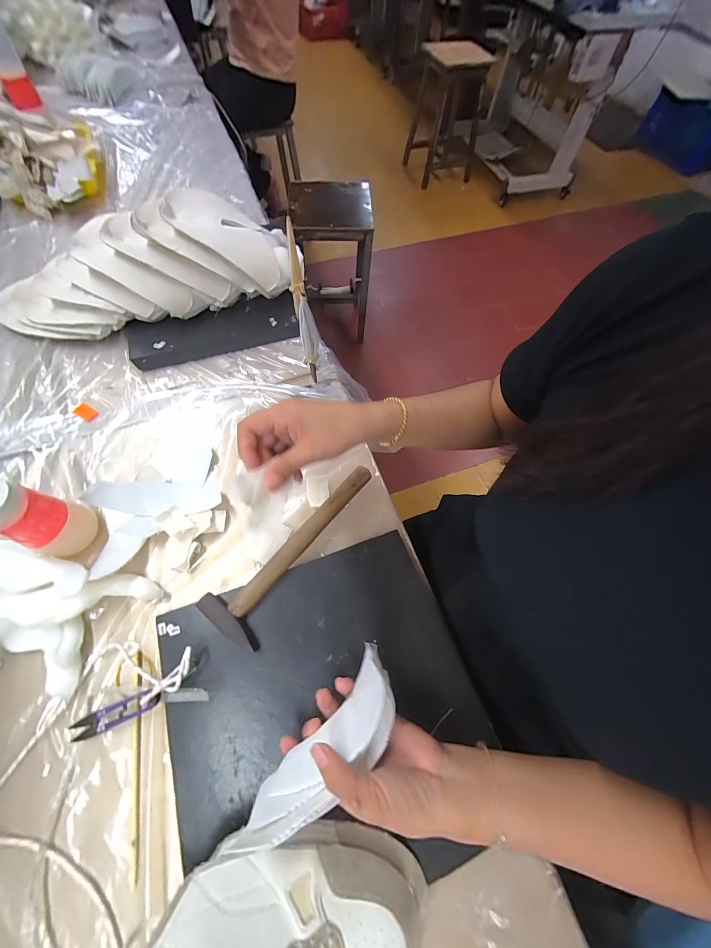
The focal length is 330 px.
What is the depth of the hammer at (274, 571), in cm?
40.3
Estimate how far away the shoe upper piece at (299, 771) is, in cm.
26.4
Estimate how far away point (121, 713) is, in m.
0.34
